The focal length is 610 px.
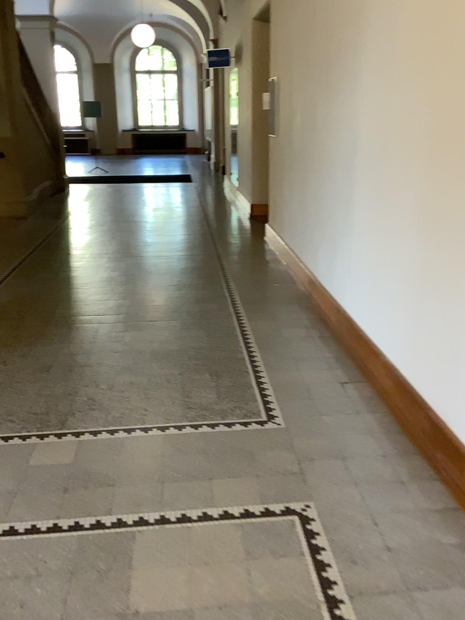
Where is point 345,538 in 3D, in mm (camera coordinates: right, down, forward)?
(415, 833, 2278)

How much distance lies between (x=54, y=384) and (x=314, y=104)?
286 centimetres

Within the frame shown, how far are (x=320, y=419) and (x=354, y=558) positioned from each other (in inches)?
38.9

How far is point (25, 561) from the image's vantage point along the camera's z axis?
2170mm

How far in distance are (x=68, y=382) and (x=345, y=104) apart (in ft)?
7.90

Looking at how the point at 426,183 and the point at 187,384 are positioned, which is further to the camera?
the point at 187,384

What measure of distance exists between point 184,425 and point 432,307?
4.31 feet

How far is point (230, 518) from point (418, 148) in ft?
5.87

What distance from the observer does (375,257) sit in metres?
3.42

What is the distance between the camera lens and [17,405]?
330 cm

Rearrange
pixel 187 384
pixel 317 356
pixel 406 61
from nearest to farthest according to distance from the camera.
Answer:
pixel 406 61
pixel 187 384
pixel 317 356

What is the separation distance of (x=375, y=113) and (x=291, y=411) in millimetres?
1671

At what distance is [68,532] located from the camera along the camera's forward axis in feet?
7.59

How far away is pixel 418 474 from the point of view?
265 cm

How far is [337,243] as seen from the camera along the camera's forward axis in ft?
13.7

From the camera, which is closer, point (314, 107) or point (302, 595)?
point (302, 595)

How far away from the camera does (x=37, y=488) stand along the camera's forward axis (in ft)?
8.49

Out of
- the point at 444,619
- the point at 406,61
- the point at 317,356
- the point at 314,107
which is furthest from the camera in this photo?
the point at 314,107

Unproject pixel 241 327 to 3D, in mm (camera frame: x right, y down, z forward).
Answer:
(69, 124, 4414)

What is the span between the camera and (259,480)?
263 cm

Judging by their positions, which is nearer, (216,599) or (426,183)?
(216,599)

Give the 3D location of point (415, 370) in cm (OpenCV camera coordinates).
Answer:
(86, 28, 290)

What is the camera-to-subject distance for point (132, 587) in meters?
2.05
